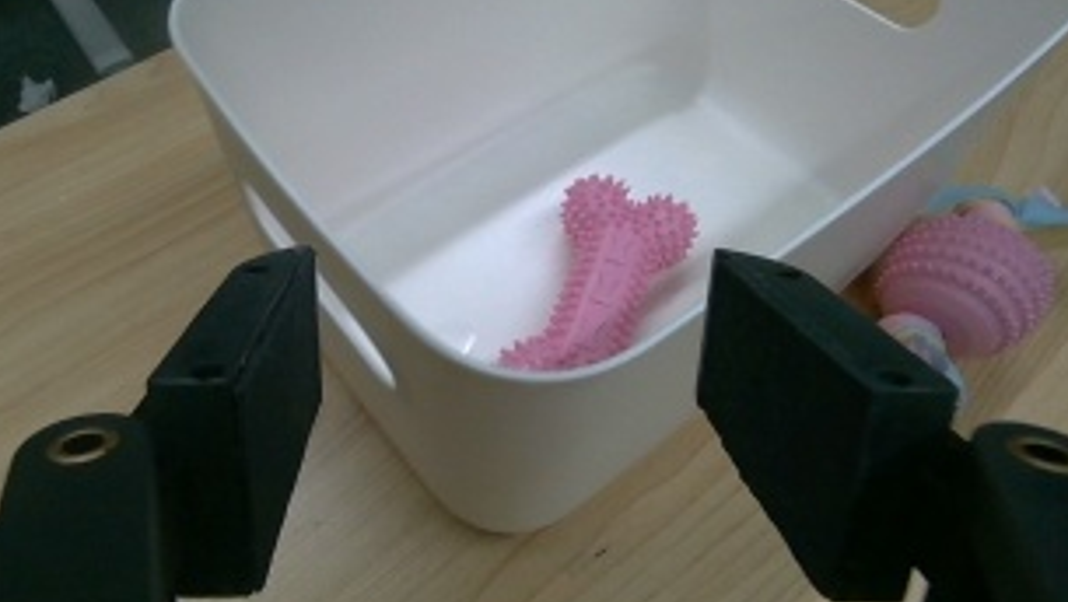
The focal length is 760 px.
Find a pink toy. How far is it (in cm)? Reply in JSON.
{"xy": [964, 274], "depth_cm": 27.9}
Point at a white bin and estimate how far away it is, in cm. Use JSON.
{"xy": [526, 22], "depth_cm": 34.3}
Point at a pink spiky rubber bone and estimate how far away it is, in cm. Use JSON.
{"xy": [632, 236], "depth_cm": 31.0}
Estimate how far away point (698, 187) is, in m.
0.364
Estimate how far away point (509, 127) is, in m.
0.378
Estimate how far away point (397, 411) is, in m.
0.231
